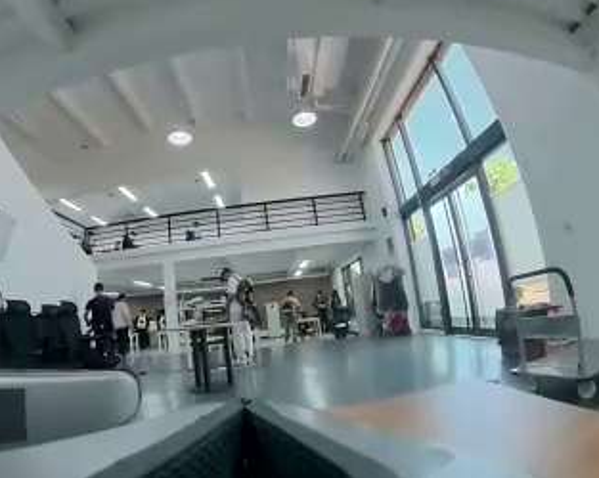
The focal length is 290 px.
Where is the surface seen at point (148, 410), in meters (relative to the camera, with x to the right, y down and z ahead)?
(-1.415, 1.658, 2.252)

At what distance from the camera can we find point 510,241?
3.472 metres

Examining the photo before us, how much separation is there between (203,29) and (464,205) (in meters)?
4.355

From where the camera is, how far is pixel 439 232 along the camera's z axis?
5132 millimetres

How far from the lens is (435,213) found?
522.8cm

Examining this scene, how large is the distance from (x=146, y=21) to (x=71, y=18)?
0.512 metres

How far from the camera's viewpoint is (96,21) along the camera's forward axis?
1289 mm

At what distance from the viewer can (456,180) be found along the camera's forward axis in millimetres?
4399

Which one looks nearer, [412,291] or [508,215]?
[508,215]

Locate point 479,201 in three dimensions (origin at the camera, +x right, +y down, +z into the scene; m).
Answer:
(2.644, -0.568, 4.042)

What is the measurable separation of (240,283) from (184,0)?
4.083 m

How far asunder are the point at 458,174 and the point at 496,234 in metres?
1.107

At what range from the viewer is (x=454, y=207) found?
182.44 inches

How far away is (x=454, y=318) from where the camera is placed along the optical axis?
15.643 ft

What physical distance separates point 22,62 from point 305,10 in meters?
1.825

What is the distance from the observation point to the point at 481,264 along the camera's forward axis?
4080 mm

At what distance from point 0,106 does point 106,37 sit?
901 mm

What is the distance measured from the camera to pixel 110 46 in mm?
1317

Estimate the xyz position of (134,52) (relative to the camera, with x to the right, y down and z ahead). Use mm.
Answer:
(-918, -1131, 1385)
